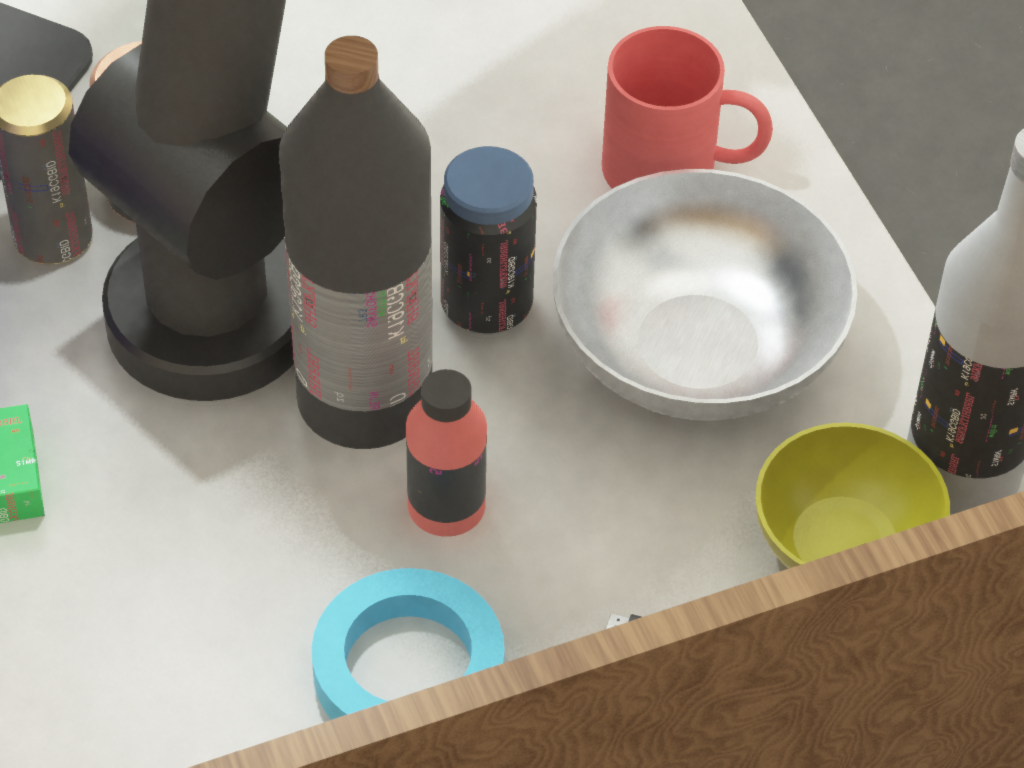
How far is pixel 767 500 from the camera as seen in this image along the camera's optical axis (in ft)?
5.62

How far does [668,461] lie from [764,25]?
5.010 feet

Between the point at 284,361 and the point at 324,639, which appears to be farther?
the point at 284,361

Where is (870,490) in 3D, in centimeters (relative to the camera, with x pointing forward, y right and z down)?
(173.9, 22.5, 6.7)

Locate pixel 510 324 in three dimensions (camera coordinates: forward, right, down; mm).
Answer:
(1816, -1, -39)

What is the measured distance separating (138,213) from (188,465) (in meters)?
0.18

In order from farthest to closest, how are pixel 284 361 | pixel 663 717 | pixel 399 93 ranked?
pixel 399 93
pixel 284 361
pixel 663 717

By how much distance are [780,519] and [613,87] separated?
0.32m

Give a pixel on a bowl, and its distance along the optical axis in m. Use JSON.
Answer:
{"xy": [703, 293], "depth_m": 1.842}

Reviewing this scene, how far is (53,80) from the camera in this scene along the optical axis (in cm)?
177.3

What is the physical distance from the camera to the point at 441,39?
198.9 cm

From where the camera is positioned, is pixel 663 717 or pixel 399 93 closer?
pixel 663 717

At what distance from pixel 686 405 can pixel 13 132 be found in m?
0.46

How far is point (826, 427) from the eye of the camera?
5.653 feet

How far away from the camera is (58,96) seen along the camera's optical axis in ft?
5.79

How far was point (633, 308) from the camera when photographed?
1831mm

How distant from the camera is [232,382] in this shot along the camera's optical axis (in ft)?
5.81

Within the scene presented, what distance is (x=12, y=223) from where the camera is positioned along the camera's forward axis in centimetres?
183.3
